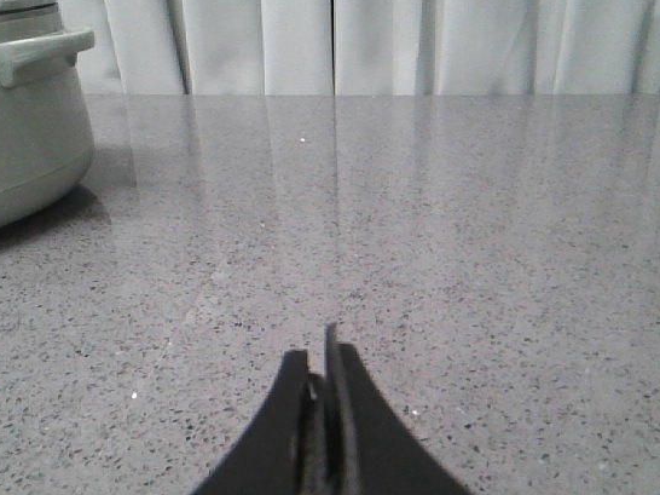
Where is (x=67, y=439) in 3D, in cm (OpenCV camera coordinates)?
(-10.0, 7.3, 22.8)

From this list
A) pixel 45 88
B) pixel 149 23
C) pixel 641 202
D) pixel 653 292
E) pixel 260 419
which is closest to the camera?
pixel 260 419

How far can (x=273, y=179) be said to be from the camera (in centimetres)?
48.4

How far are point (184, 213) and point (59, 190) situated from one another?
0.085 meters

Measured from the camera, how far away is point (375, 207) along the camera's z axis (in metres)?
0.427

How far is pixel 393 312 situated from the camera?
0.303 meters

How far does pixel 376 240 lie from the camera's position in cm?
37.8

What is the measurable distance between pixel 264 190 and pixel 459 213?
0.150 m

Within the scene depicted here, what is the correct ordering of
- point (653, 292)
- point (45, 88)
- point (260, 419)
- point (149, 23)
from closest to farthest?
1. point (260, 419)
2. point (653, 292)
3. point (45, 88)
4. point (149, 23)

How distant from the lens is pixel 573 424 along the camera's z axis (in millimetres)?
232

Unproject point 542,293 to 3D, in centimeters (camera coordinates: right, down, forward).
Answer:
(11.1, 2.4, 31.8)

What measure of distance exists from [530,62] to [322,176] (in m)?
0.373

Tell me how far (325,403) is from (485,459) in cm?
14.3

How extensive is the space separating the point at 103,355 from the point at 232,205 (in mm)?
184

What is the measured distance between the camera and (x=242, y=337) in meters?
0.286

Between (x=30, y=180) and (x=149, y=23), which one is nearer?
(x=30, y=180)

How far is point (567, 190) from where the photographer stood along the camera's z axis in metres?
0.448

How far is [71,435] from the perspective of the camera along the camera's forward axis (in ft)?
0.755

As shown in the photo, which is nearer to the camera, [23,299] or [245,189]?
[23,299]

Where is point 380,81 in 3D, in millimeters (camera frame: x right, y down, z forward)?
(64, -210, 753)

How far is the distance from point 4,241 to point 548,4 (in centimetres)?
61.5

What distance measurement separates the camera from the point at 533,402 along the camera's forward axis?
0.798 feet

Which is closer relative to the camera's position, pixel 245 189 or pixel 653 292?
pixel 653 292
